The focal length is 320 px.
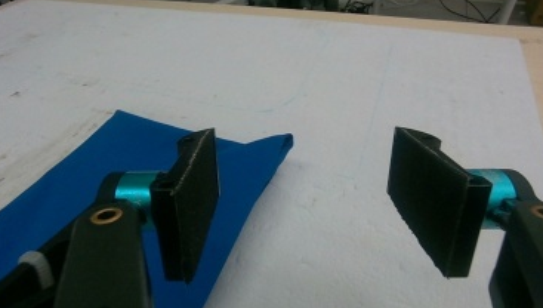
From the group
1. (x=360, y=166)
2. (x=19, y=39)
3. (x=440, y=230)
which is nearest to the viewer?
(x=440, y=230)

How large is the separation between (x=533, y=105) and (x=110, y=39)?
18.95 inches

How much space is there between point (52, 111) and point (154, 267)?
0.23m

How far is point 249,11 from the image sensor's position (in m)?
0.46

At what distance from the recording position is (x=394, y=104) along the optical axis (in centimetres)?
27.6

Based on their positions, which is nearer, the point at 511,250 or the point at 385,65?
the point at 511,250

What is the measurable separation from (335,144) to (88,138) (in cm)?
20.5

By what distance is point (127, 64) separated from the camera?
0.38 m

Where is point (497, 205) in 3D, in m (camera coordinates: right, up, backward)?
(0.054, -0.012, -0.077)

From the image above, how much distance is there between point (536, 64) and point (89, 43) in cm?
51.7

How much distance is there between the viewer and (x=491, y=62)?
12.24 inches

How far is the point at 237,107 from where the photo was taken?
0.958 feet

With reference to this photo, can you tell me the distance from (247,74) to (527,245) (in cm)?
29.8

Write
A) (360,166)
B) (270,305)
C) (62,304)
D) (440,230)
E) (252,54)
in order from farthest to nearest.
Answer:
1. (252,54)
2. (360,166)
3. (270,305)
4. (440,230)
5. (62,304)

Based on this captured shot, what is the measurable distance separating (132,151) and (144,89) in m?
0.10

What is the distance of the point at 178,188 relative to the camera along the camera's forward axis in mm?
75

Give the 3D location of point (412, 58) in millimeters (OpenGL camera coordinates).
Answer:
(144, 98, -328)

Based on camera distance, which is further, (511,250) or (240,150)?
(240,150)

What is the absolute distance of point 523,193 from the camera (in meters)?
0.08

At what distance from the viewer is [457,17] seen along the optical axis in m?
1.93

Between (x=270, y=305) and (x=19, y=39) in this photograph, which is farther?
(x=19, y=39)

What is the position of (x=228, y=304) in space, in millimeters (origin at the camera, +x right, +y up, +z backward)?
(-22, -79, -168)

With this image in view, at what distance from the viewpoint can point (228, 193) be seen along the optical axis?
0.21m
